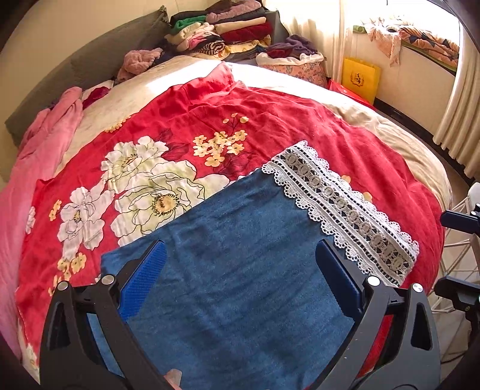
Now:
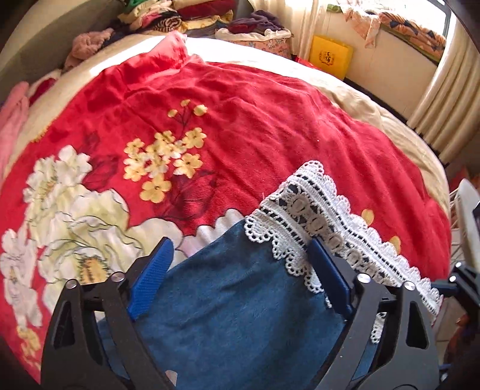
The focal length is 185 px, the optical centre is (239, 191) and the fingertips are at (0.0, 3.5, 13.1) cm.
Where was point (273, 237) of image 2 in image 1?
[275, 172]
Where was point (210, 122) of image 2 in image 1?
[250, 126]
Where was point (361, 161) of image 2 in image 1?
[345, 148]
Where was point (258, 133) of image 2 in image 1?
[277, 131]
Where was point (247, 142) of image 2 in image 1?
[270, 136]
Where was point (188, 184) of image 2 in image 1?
[235, 157]
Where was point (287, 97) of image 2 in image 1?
[299, 111]
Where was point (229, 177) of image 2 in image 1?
[258, 153]
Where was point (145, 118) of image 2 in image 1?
[206, 122]
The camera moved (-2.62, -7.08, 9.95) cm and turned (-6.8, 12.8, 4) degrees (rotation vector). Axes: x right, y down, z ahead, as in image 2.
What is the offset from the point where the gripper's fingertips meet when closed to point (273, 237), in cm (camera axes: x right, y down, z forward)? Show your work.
Match in image 1: (275, 172)
Lens distortion: small
Without the rotation = (275, 172) rotated by (6.8, -12.8, -4) degrees = (231, 149)
Shift in y = 149 - 237 = -88 px
Pixels from centre = 149 - 191 = -42 px
Depth = (focal length · move down - pixels from centre · move ahead) / shift = (185 · (-7.08) - (-42) · 9.95) / (-88) = (-1309.8 - (-417.9)) / (-88) = -891.9 / (-88) = 10.1 cm
Right of the camera = (x - centre x) · depth / focal length = (273 - 239) · 10.1 / 185 = 1.9 cm
Down from the camera = (y - centre y) · depth / focal length = (237 - 191) · 10.1 / 185 = 2.5 cm
From the fingertips = (right, down, depth) - fingertips = (1.9, 2.5, 10.1) - (0.0, 3.5, 13.1) = (1.9, -1.0, -3.0) cm
Between the fingers? maybe
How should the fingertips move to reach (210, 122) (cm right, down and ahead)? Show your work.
Match in image 1: (250, 126)
Lens distortion: small
Without the rotation = (250, 126) rotated by (6.8, -12.8, -4) degrees = (202, 100)
Shift in y = 100 - 122 = -22 px
Pixels from centre = 100 - 191 = -91 px
Depth = (focal length · move down - pixels from centre · move ahead) / shift = (185 · (-7.08) - (-91) · 9.95) / (-22) = (-1309.8 - (-905.45)) / (-22) = -404.35 / (-22) = 18.4 cm
Right of the camera ≈ -3.1 cm
Down from the camera ≈ -7.3 cm
From the fingertips = (right, down, depth) - fingertips = (-3.1, -7.3, 18.4) - (0.0, 3.5, 13.1) = (-3.1, -10.8, 5.3) cm
Between the fingers? no
